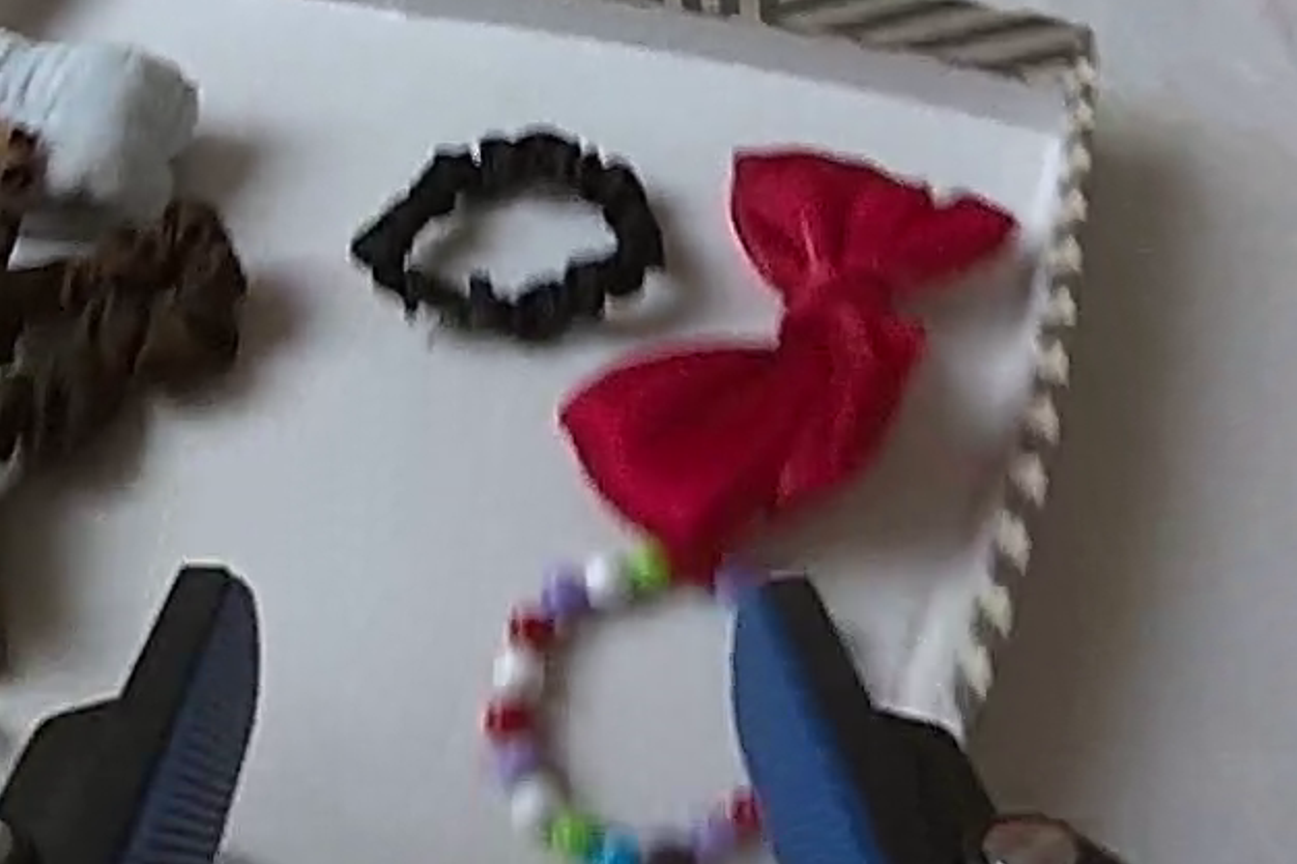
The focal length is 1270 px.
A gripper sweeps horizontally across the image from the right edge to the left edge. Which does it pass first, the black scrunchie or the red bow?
the red bow
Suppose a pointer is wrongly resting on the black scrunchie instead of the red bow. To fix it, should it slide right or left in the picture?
right
